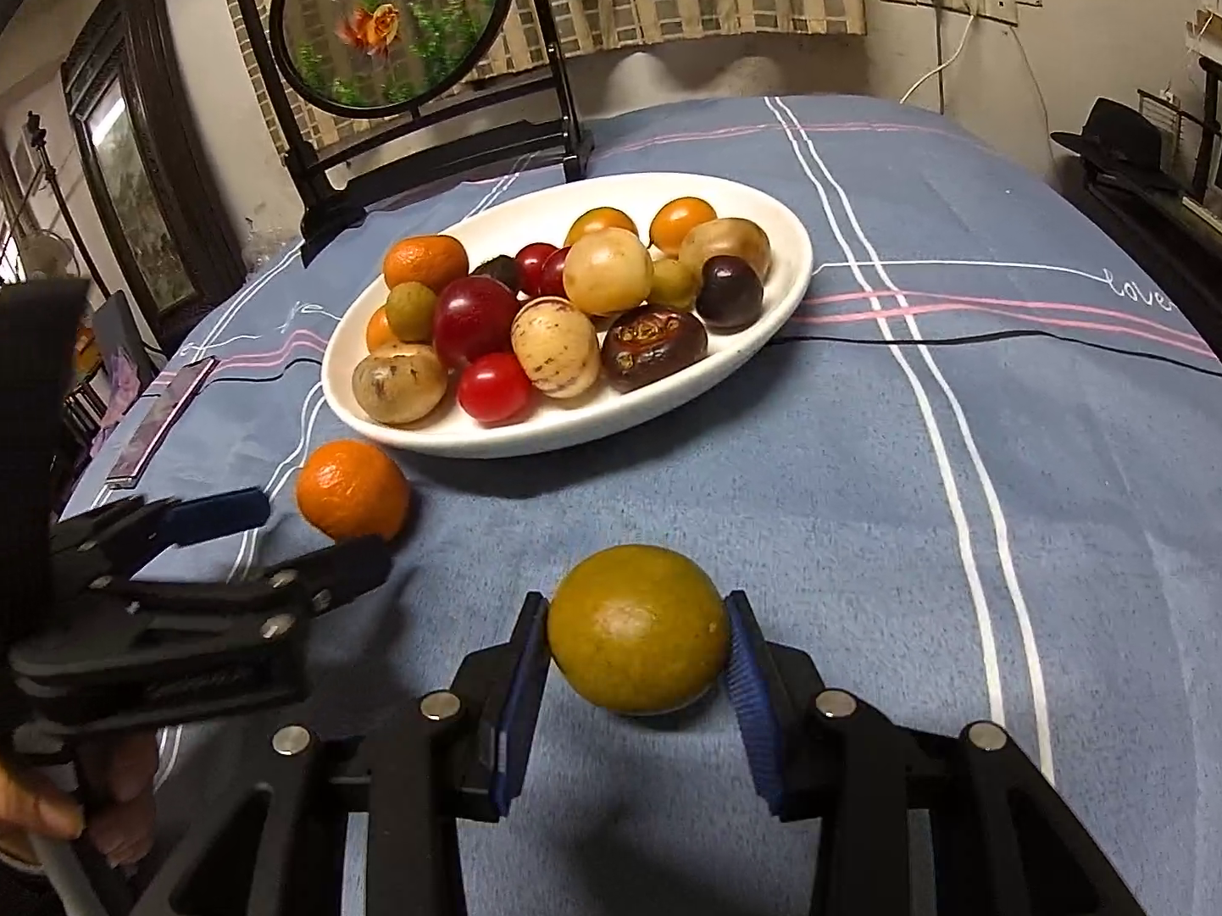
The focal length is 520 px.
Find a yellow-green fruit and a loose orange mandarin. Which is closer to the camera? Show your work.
Yellow-green fruit: at (639, 630), depth ≈ 9.9 cm
Loose orange mandarin: at (352, 491), depth ≈ 16.2 cm
Depths: 9.9 < 16.2
Closer: yellow-green fruit
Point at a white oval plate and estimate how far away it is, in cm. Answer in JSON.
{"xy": [783, 295], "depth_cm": 20.1}
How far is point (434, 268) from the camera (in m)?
0.218
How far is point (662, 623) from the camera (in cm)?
9.9
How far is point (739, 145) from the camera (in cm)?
39.9
